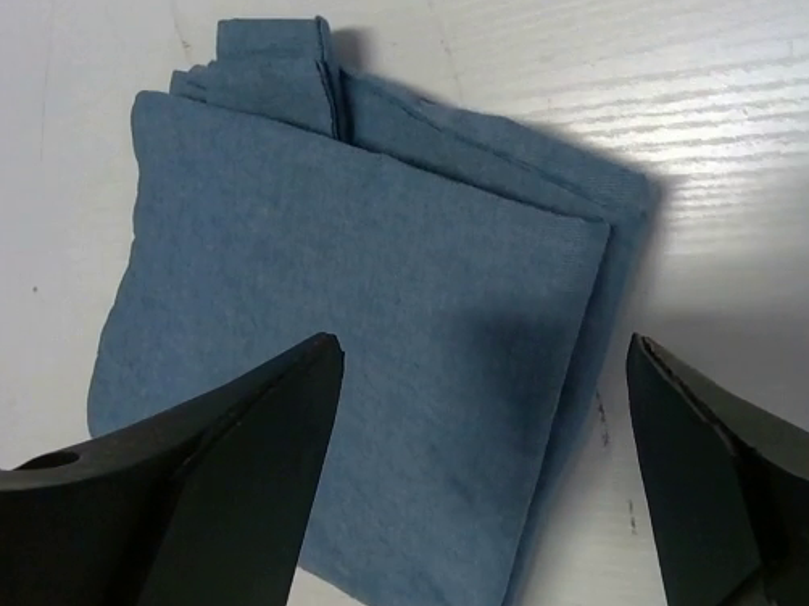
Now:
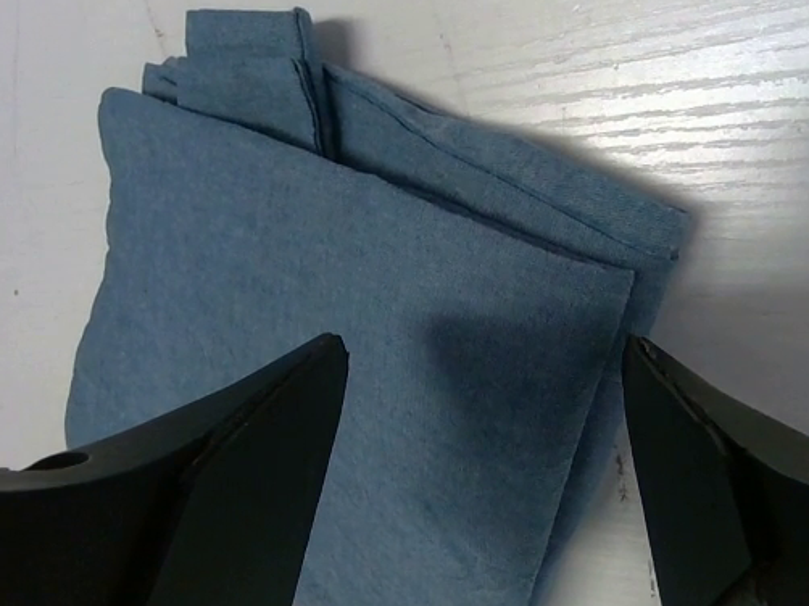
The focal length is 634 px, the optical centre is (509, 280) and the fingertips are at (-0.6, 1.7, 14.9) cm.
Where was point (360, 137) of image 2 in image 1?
[371, 128]
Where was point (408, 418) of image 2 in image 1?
[415, 369]
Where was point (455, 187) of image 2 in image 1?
[457, 165]
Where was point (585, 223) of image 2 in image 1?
[568, 188]
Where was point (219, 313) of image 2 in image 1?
[243, 285]
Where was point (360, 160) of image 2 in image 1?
[372, 145]
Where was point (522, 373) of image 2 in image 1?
[516, 316]
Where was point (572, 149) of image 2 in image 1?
[556, 133]
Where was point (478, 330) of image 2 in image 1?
[478, 283]
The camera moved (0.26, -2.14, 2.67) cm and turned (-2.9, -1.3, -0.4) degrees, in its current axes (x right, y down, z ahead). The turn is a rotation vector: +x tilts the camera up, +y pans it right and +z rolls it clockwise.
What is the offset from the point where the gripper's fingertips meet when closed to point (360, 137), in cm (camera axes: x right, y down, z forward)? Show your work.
Match in image 1: (371, 128)
Lens distortion: small
With the camera's turn undone = (371, 128) rotated by (2.9, 1.3, 0.4) degrees = (385, 93)
Shift in y = 93 - 137 = -44 px
Pixels from centre = 93 - 280 = -187 px
Depth = (focal length · move down - pixels from centre · move ahead) / shift = (634 · (-2.14) - (-187) · 2.67) / (-44) = (-1356.76 - (-499.29)) / (-44) = -857.47 / (-44) = 19.5 cm
Right of the camera = (x - centre x) · depth / focal length = (360 - 509) · 19.5 / 634 = -4.6 cm
Down from the camera = (y - centre y) · depth / focal length = (137 - 280) · 19.5 / 634 = -4.4 cm
Offset = (right, down, depth) - fingertips = (-4.6, -4.4, 19.5) - (-0.6, 1.7, 14.9) = (-4.0, -6.1, 4.6) cm
Would the fingertips close on that exact spot? no
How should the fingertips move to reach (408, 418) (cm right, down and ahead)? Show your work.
Match in image 1: (415, 369)
Lens distortion: small
With the camera's turn undone = (415, 369) rotated by (2.9, 1.3, 0.4) degrees = (430, 336)
Shift in y = 336 - 418 = -82 px
Pixels from centre = 336 - 280 = 56 px
Depth = (focal length · move down - pixels from centre · move ahead) / shift = (634 · (-2.14) - 56 · 2.67) / (-82) = (-1356.76 - 149.52) / (-82) = -1506.28 / (-82) = 18.4 cm
Right of the camera = (x - centre x) · depth / focal length = (408 - 509) · 18.4 / 634 = -2.9 cm
Down from the camera = (y - centre y) · depth / focal length = (418 - 280) · 18.4 / 634 = 4.0 cm
Offset = (right, down, depth) - fingertips = (-2.9, 4.0, 18.4) - (-0.6, 1.7, 14.9) = (-2.3, 2.3, 3.5) cm
Would the fingertips close on that exact spot? no
